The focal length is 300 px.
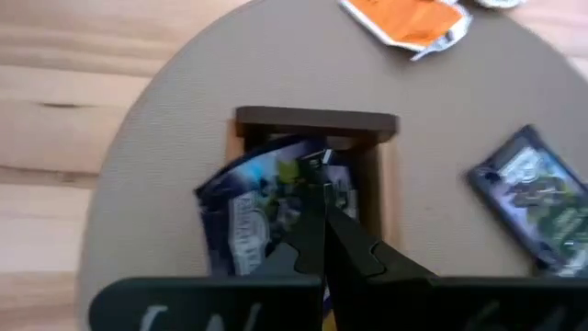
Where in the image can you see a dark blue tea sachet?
(262, 207)

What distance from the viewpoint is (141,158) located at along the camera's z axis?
0.170 metres

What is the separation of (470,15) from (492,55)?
35 millimetres

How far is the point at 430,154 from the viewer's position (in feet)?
0.640

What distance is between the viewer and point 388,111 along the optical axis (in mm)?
197

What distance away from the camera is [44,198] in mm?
159

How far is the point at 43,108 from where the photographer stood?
16.8 centimetres

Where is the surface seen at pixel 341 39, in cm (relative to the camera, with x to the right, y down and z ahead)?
(3.1, -8.8, 20.3)

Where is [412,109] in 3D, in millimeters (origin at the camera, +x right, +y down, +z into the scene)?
(79, -39, 200)

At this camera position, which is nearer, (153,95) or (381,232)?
(381,232)

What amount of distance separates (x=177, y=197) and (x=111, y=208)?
0.116 feet

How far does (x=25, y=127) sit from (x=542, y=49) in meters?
0.354

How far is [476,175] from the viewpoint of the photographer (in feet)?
0.630

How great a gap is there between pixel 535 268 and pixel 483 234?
1.54 inches

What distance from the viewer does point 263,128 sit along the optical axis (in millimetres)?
120

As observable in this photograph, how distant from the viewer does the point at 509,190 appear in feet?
0.626
